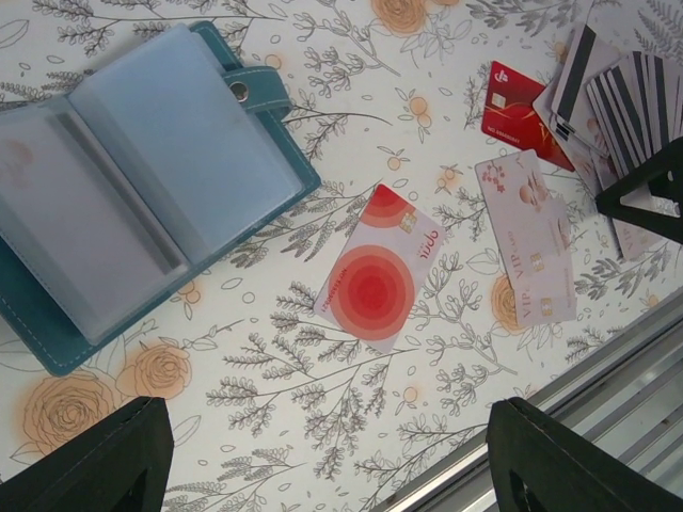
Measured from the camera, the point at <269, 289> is 9.5 inches away.
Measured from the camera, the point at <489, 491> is 11.3 inches away.
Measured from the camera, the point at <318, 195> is 10.1 inches away.
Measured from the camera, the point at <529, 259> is 12.3 inches away.
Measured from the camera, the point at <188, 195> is 8.4 inches away.
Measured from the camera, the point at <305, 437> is 9.6 inches away.
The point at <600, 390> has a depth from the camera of 13.0 inches.
